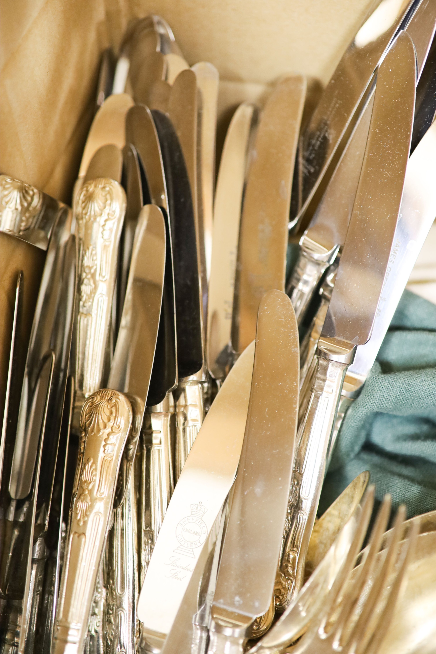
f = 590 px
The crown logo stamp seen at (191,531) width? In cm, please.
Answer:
1.1 cm.
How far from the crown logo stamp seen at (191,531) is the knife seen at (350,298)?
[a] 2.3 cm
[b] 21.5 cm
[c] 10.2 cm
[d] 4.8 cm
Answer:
[c] 10.2 cm
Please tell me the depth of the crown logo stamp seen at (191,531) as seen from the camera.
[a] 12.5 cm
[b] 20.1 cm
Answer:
[b] 20.1 cm
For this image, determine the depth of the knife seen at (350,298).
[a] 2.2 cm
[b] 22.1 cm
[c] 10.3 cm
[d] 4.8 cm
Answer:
[b] 22.1 cm
